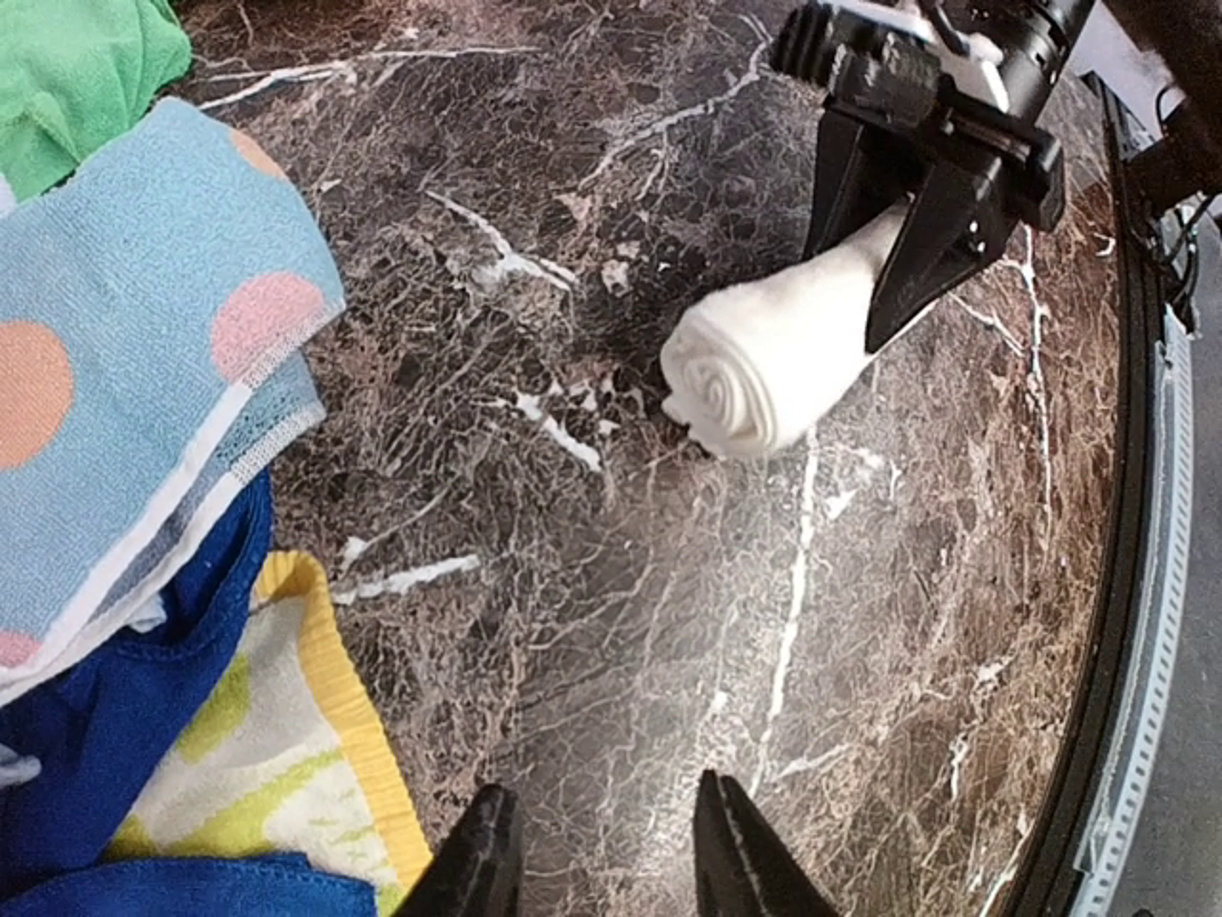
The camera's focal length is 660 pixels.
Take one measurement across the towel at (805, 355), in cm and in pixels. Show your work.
Actual size ≈ 4.9 cm
Edges: (769, 277), (829, 407)
Size in pixels = sqrt((829 - 769)^2 + (407 - 277)^2) = 143 px
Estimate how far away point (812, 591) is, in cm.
24.8
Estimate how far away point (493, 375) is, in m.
0.231
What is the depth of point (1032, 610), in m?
0.284
